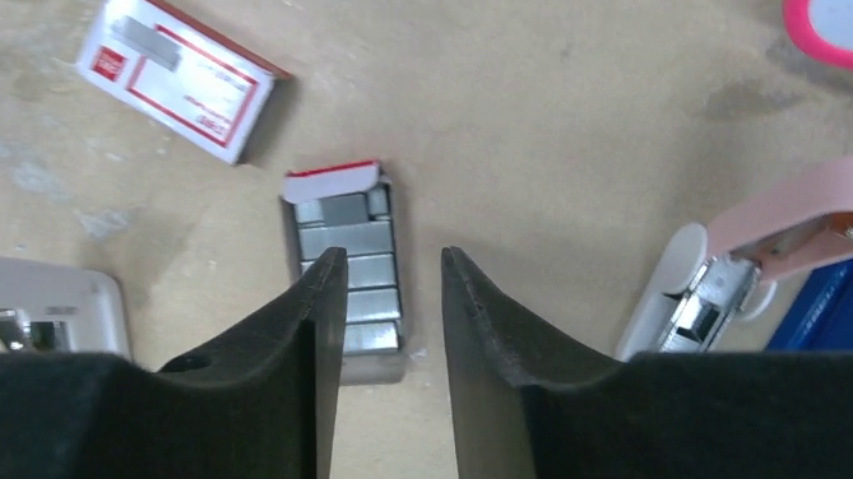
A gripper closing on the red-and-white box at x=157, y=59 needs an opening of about 3.8 centimetres.
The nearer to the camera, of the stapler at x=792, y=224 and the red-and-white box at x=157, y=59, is the stapler.
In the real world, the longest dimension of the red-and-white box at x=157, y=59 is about 6.8 centimetres.
